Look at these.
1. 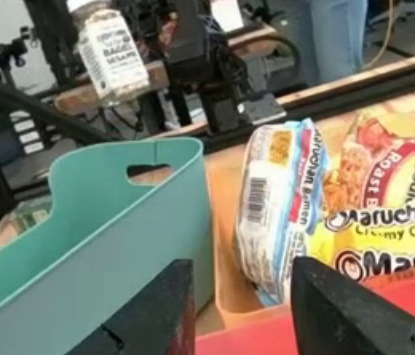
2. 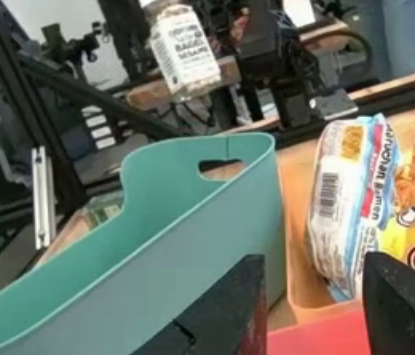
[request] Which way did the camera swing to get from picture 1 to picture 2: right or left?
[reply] Left.
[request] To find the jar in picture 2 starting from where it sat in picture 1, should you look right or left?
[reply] Right.
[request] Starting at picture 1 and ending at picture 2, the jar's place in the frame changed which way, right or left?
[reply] Right.
